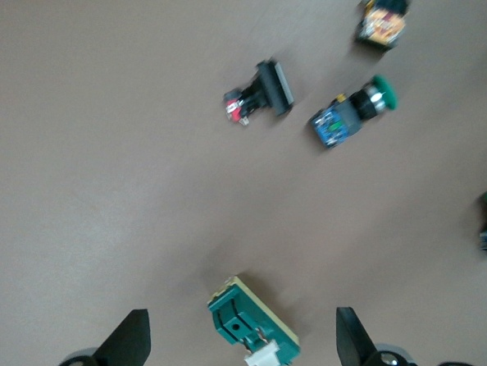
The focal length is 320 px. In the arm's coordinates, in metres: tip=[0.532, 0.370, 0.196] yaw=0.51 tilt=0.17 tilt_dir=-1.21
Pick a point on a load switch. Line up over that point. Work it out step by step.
Load switch: pixel (251, 327)
Going straight down, the gripper lands at: (257, 202)
Offset right in the image ≈ -0.007 m
Offset up in the image ≈ -0.130 m
Image right, in the arm's axes = (cos(yaw), sin(yaw)) = (cos(0.51), sin(0.51)) = (0.873, 0.488)
Image up, in the arm's axes = (-sin(yaw), cos(yaw)) = (-0.488, 0.873)
Move = offset right × image right + offset up × image up = -0.007 × (0.873, 0.488) + (-0.130) × (-0.488, 0.873) = (0.057, -0.117) m
New position = tip + move = (0.532, 0.370) + (0.057, -0.117) = (0.589, 0.253) m
Length of the move = √(0.057² + (-0.117)²) = 0.130 m
Lined up before the move (within 0.02 m)? 0.130 ≥ 0.02, so no
